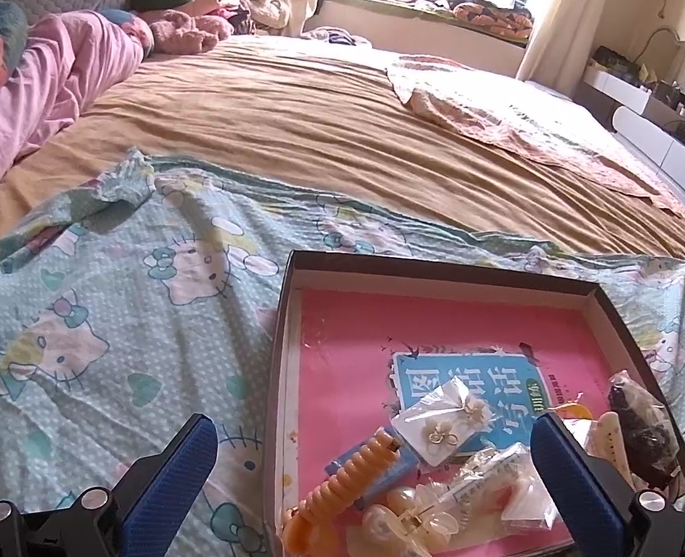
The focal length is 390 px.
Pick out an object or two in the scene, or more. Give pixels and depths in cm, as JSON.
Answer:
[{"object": "matt cardboard tray", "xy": [438, 266], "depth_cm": 31.5}, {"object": "glossy pink paper liner", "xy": [346, 353], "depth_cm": 27.4}, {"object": "ribbed orange plastic clip", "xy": [346, 488], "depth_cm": 16.6}]

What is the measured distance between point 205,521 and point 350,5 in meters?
2.862

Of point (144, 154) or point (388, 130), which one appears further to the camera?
point (388, 130)

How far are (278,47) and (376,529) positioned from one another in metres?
1.462

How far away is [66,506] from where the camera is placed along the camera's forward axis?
0.500ft

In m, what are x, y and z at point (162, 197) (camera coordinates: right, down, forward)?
(-0.211, -0.098, 0.414)

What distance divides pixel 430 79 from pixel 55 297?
3.687ft

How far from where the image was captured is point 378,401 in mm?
247

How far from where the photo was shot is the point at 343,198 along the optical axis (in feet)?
1.420

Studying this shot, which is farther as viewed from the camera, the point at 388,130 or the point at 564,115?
the point at 564,115

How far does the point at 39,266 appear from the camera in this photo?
0.955 ft

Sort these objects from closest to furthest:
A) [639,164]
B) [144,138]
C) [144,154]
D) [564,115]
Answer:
[144,154], [144,138], [639,164], [564,115]

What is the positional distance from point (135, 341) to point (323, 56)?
118.0cm

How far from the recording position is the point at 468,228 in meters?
0.437

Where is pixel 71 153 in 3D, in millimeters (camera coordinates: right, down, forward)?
(-444, -213, 497)

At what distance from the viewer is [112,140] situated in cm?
53.2

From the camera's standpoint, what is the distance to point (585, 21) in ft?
6.049

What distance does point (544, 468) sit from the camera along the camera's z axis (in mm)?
92
